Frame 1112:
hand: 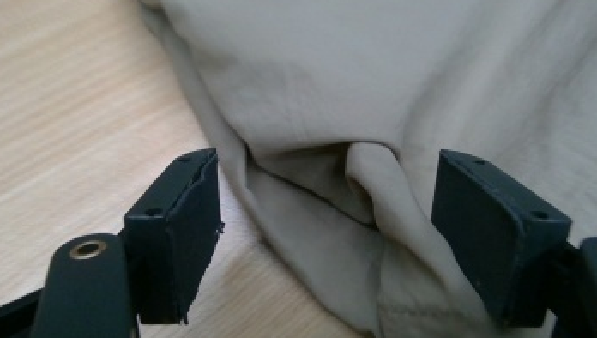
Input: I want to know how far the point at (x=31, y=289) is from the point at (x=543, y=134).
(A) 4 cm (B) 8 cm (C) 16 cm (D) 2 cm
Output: (C) 16 cm
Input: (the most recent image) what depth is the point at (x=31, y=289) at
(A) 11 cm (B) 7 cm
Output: (A) 11 cm
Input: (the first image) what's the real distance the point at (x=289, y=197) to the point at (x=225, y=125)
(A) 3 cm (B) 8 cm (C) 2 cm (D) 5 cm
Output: (A) 3 cm
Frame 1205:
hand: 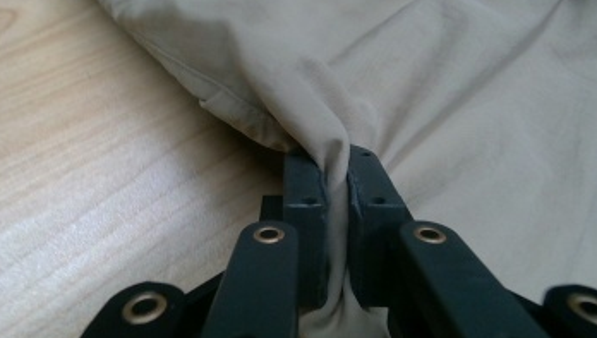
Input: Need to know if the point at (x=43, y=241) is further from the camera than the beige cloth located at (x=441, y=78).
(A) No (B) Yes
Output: (A) No
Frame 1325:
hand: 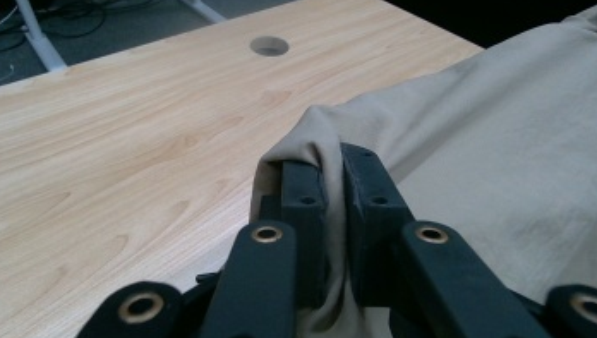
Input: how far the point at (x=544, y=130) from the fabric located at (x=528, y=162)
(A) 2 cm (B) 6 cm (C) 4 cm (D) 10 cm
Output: (A) 2 cm
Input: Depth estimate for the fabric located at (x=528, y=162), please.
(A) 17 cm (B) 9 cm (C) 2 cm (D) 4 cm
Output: (A) 17 cm
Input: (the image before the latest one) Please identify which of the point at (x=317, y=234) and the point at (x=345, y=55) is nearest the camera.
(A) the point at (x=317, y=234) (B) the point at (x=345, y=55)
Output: (A) the point at (x=317, y=234)
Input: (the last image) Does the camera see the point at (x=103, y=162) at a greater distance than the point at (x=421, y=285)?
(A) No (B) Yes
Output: (B) Yes
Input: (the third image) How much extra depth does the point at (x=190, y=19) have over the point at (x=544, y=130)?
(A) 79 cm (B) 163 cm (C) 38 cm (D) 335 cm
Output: (B) 163 cm
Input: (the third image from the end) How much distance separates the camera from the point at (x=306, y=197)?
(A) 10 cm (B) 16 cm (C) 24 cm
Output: (A) 10 cm
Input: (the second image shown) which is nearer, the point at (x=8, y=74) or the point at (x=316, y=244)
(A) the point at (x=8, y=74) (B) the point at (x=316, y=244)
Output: (B) the point at (x=316, y=244)
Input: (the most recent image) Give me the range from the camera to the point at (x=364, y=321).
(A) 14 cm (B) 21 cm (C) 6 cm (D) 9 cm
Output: (D) 9 cm
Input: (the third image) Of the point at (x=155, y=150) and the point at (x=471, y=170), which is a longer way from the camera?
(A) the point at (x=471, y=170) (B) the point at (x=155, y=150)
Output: (B) the point at (x=155, y=150)
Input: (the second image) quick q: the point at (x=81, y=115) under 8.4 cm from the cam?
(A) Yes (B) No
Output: (B) No
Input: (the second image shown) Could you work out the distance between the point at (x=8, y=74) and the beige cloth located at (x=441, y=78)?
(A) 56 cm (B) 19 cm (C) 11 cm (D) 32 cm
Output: (B) 19 cm
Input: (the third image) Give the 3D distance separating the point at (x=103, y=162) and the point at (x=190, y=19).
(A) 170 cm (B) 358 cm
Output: (A) 170 cm
